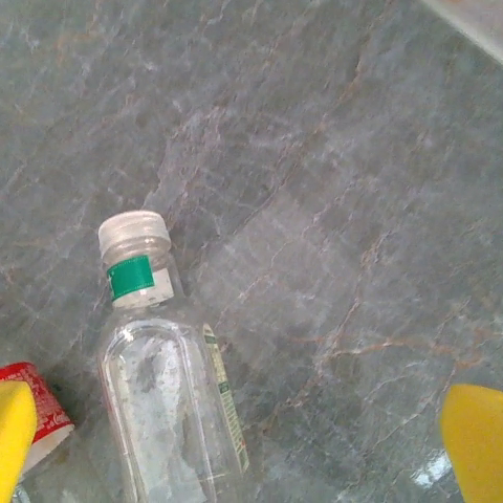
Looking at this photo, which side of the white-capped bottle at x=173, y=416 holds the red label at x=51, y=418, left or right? left
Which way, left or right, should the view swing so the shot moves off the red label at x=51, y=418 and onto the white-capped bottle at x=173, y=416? right
